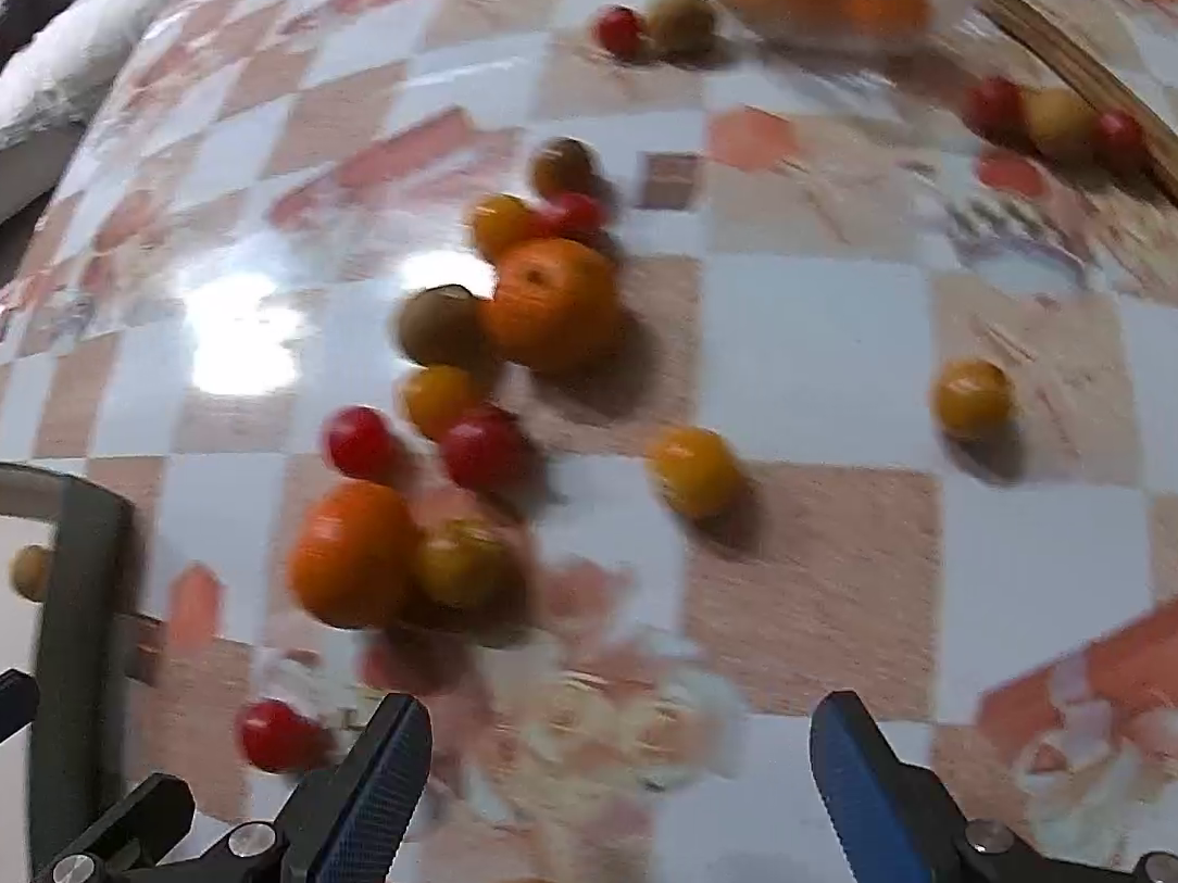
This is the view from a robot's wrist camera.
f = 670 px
Direction check: does moving the small orange fruit located at (x=691, y=466) to the yellow cherry tomato located at (x=438, y=392) mean going left or right in the image?
A. right
B. left

B

Given a 0.3 inches finger opening, is the small orange fruit located at (x=691, y=466) narrow enough?
A. No
B. Yes

A

